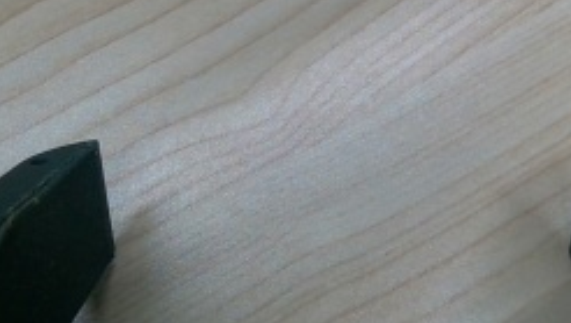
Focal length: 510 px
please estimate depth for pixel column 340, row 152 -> 135 millimeters
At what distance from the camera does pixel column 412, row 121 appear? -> 139 millimeters
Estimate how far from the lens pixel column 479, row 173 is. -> 133 millimeters
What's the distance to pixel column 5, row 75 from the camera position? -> 146 millimeters
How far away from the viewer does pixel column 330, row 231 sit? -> 127 millimeters
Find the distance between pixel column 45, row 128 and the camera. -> 138 millimeters
